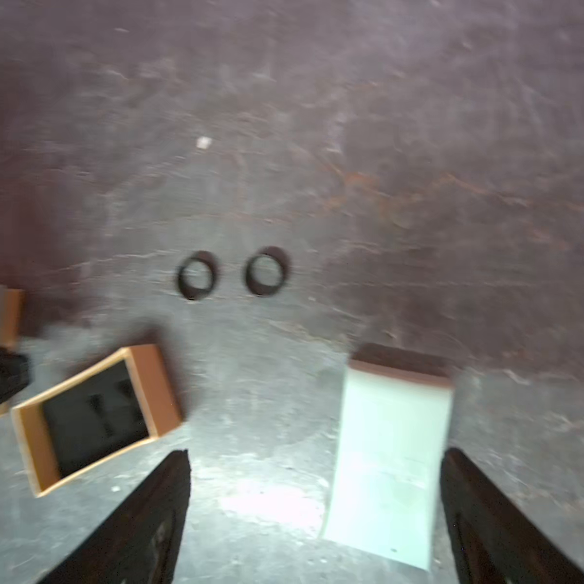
Measure the sideways offset of the box located at (109, 410) from the jaws. In meters, please.
left by 0.11 meters
How deep is the box located at (109, 410) relative to the fingertips, in the gripper's pointing direction? In meters, please.
0.07 meters
